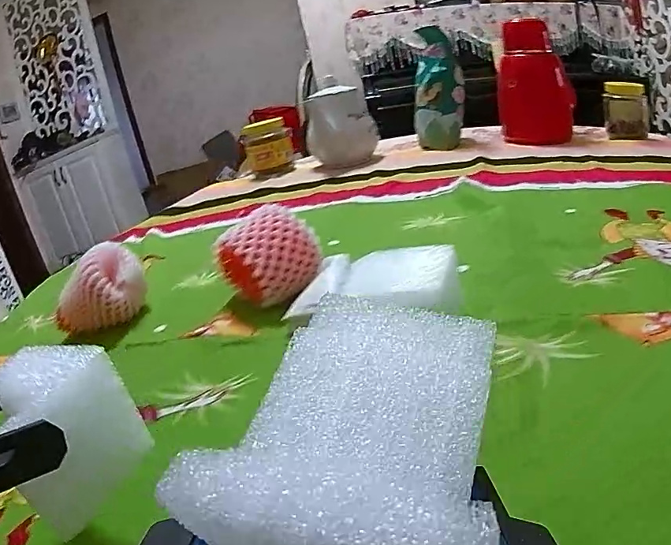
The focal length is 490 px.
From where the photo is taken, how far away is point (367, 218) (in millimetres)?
566

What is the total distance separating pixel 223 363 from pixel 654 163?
0.66 metres

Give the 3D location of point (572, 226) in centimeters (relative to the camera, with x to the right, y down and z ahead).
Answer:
(23.1, -5.2, 43.8)

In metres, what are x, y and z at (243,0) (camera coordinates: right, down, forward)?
(-0.755, -2.285, 3.532)

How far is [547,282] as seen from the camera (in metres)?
0.35

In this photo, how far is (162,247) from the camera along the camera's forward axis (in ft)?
2.15

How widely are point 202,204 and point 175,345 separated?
0.51 m

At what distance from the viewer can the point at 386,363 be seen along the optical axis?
0.11 m

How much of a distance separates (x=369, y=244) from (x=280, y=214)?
0.12 meters

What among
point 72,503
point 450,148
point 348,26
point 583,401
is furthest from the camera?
point 348,26

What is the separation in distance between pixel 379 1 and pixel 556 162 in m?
2.33

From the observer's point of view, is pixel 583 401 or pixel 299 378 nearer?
pixel 299 378

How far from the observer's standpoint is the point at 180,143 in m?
4.14

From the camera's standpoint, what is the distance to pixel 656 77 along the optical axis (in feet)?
6.55

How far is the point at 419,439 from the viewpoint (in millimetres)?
95

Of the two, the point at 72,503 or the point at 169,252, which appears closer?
the point at 72,503

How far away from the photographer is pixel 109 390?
0.547ft

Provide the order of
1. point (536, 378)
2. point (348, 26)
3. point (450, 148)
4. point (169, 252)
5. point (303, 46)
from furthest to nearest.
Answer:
point (303, 46) → point (348, 26) → point (450, 148) → point (169, 252) → point (536, 378)

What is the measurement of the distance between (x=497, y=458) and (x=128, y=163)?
11.909 ft

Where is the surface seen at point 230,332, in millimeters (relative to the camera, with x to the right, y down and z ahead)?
(-83, 46, 375)

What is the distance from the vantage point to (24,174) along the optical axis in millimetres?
3058

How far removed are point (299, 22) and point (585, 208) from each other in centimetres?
371.3
